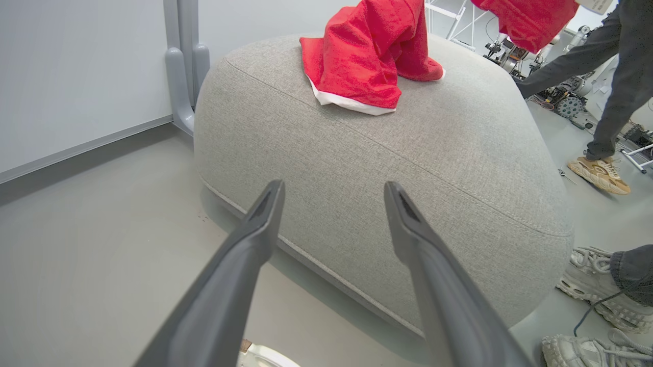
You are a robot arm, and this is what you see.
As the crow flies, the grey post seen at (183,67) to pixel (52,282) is 483 mm.
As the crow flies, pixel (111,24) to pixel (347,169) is 502 mm.
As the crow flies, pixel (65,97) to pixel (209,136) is 305 mm.
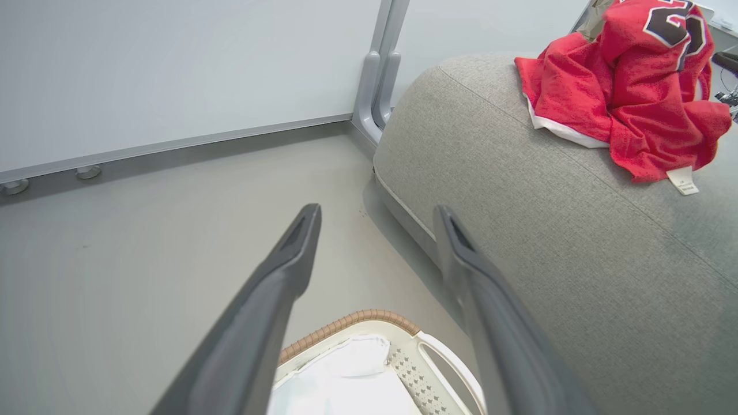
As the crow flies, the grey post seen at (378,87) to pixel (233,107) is 347 mm.
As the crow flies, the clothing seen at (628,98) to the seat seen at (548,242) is 186 mm.
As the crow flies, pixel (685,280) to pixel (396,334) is 298 mm.
